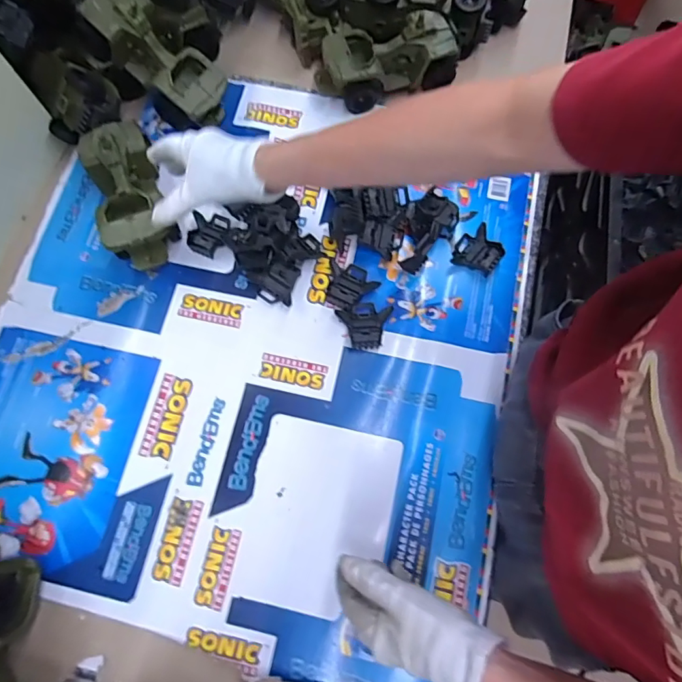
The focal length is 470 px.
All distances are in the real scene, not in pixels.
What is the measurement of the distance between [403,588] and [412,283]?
344mm

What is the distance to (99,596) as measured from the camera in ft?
1.63

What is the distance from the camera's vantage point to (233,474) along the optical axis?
20.93 inches

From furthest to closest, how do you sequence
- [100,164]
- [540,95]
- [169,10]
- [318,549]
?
[169,10] → [100,164] → [318,549] → [540,95]

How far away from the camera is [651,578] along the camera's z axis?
0.24 meters

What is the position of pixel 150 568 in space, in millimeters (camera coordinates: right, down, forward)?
(-203, 242, 505)

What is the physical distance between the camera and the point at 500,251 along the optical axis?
1.895 ft

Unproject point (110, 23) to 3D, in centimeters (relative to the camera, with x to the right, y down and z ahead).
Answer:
(-26.9, -37.0, 55.4)

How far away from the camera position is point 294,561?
0.51 metres

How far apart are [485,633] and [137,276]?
53.1 cm

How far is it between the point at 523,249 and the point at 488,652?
0.45 m

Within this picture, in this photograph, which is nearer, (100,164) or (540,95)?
(540,95)

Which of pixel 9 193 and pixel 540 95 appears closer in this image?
pixel 540 95

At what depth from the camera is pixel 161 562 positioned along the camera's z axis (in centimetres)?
50.6

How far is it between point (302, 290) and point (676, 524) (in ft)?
1.46

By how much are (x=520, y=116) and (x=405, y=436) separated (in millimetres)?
341

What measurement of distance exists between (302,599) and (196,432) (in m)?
0.21

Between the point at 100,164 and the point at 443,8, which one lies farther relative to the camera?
the point at 443,8

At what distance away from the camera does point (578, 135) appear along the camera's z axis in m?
0.29

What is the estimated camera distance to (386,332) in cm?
57.2

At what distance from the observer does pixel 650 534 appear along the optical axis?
0.24m

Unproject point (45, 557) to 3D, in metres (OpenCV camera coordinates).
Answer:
(-0.317, 0.233, 0.510)

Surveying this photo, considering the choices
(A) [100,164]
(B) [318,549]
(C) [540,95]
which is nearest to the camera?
(C) [540,95]
